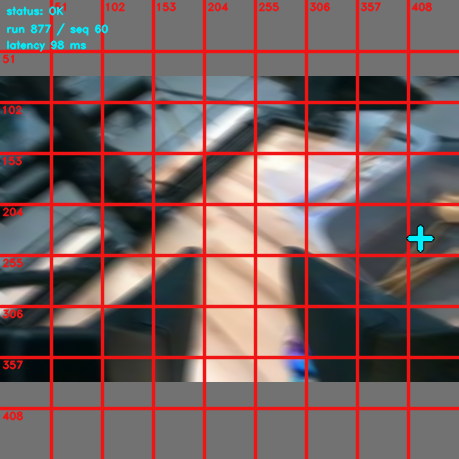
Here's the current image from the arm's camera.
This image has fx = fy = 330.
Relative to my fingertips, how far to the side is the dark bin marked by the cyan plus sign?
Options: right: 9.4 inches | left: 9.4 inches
right: 9.4 inches

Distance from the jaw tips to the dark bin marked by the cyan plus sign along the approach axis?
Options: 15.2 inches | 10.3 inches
10.3 inches

